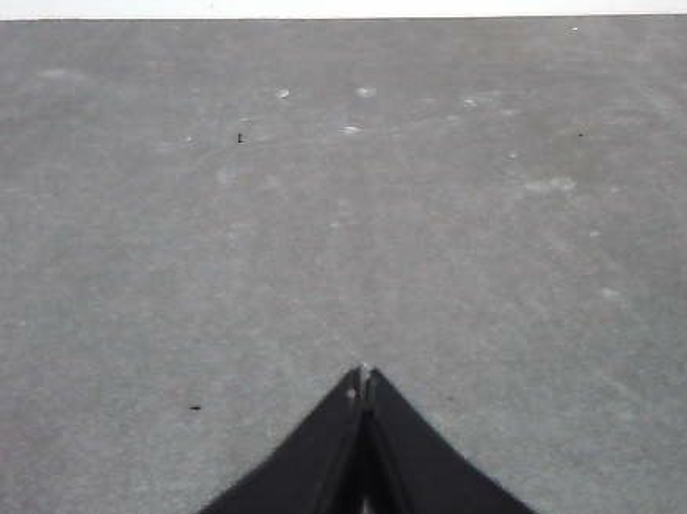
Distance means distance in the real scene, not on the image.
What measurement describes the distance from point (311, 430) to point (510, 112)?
447 mm

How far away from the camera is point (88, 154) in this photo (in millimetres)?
454

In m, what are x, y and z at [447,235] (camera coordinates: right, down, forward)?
(0.056, -0.011, 0.378)

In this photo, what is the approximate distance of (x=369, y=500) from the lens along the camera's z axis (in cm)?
11.6

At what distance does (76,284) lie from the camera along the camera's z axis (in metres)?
0.34

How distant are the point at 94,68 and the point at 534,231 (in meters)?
0.39

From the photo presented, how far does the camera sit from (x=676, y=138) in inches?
18.77

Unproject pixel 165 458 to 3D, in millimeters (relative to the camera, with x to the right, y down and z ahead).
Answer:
(-63, 72, 258)

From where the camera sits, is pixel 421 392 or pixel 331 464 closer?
pixel 331 464

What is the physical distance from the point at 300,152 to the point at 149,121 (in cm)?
11.6

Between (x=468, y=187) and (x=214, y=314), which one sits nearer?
(x=214, y=314)

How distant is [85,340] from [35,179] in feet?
0.52

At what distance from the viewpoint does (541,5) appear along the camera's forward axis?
2.303 ft

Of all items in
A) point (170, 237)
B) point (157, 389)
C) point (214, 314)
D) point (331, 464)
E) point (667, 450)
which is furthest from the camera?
point (170, 237)

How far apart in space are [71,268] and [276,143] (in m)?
0.17

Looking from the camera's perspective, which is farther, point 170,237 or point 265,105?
point 265,105

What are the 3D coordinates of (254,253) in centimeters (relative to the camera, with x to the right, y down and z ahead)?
(-4.5, -0.2, 36.5)

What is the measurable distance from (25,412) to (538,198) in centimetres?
28.6

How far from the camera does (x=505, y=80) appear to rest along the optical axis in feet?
1.85

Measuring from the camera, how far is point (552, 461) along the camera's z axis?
0.26 meters

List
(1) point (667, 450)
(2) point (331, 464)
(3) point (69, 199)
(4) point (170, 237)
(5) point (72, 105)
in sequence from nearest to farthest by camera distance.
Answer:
(2) point (331, 464), (1) point (667, 450), (4) point (170, 237), (3) point (69, 199), (5) point (72, 105)

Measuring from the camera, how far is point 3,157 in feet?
1.47

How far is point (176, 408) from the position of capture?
27.7cm
